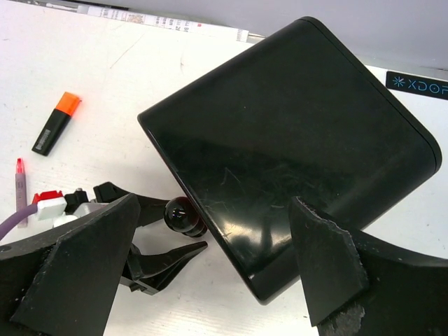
For the fingertips to be even with the black box at (301, 126), the arm must advance 8.8 centimetres.
The lateral move that lines the hand up with the black box at (301, 126) is 6.8 centimetres to the right.
